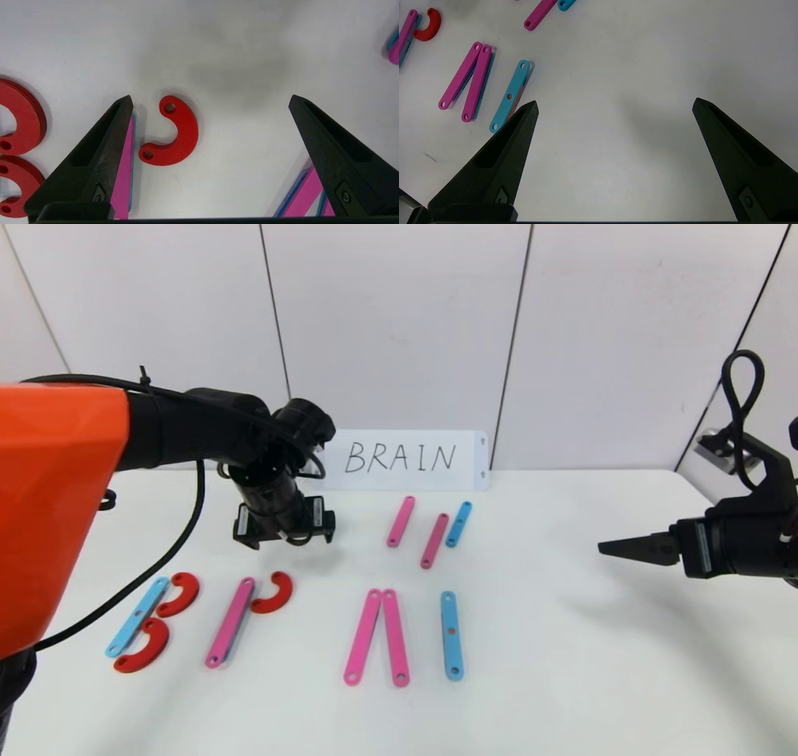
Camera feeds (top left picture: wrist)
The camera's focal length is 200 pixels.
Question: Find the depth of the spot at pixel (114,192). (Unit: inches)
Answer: Approximately 7.6 inches.

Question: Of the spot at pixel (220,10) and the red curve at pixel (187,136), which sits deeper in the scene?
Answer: The red curve at pixel (187,136) sits farther back.

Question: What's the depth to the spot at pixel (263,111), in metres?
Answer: It's 0.178 metres away.

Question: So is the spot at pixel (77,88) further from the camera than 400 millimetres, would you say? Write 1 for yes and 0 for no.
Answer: 0

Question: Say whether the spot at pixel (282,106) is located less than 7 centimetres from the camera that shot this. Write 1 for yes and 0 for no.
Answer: 0

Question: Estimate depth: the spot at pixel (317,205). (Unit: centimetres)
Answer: I'd estimate 21.1 centimetres.

